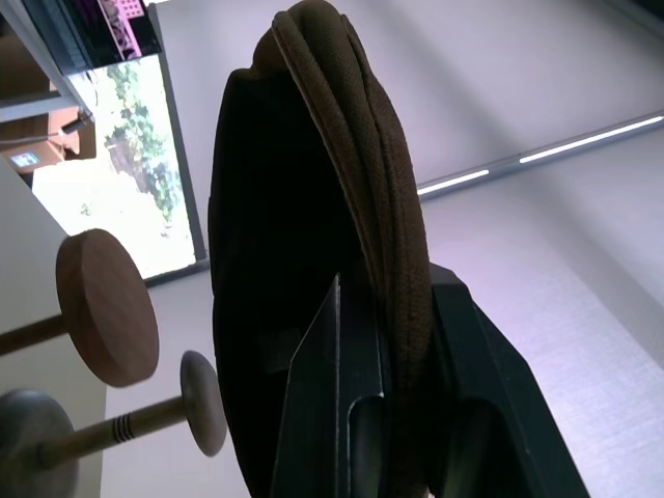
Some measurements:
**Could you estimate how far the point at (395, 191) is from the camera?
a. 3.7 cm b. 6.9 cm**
b

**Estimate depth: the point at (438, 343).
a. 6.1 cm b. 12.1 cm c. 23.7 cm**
a

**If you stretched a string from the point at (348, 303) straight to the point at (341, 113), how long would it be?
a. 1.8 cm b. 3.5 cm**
b

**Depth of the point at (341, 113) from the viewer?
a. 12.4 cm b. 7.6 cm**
b

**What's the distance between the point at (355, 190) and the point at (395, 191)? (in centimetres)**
0.7 cm

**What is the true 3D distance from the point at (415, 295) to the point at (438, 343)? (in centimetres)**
0.8 cm

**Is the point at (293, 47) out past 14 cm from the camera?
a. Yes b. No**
b

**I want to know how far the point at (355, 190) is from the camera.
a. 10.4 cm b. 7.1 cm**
b

